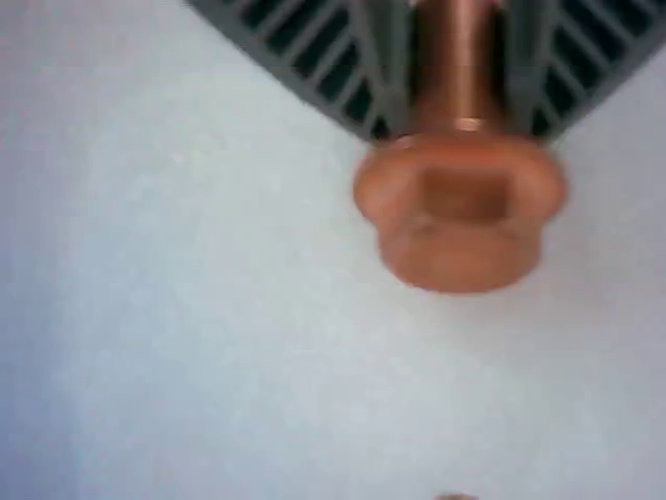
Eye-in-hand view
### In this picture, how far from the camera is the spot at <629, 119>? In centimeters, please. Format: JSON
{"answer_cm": 11.6}

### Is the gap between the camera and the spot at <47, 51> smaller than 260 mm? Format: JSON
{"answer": true}

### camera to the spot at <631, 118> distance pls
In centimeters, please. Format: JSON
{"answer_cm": 11.6}

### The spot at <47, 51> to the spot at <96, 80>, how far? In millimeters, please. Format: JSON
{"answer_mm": 14}

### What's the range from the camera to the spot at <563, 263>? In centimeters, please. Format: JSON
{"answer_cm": 13.0}

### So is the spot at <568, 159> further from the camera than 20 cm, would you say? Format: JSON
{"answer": false}

